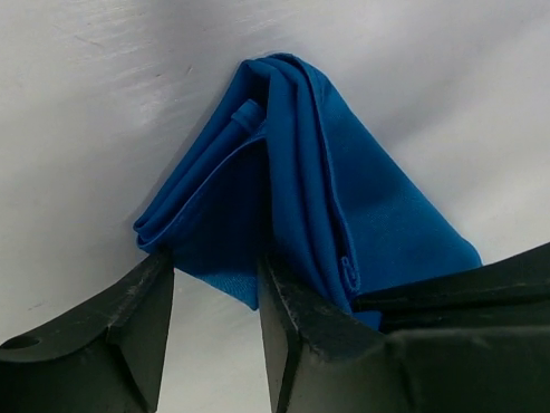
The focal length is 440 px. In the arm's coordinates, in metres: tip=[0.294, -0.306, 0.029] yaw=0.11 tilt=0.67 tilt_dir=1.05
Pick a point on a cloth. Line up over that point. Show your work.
Cloth: at (285, 174)
Going straight down, the gripper lands at: (205, 249)
Gap right in the image: about 0.018 m
Gap up in the image: about 0.032 m
Image right, in the arm's axes = (cos(yaw), sin(yaw)) = (cos(0.11), sin(0.11)) = (0.994, 0.110)
Image up, in the arm's axes = (-sin(yaw), cos(yaw)) = (-0.110, 0.994)
Move = gap right * image right + gap up * image up = 0.018 * (0.994, 0.110) + 0.032 * (-0.110, 0.994) = (0.014, 0.034) m
Goal = tip + move = (0.294, -0.306) + (0.014, 0.034) = (0.308, -0.272) m
Distance to move = sqrt(0.014^2 + 0.034^2) = 0.037 m
Lined up already (within 0.02 m)? 0.037 >= 0.02, so no
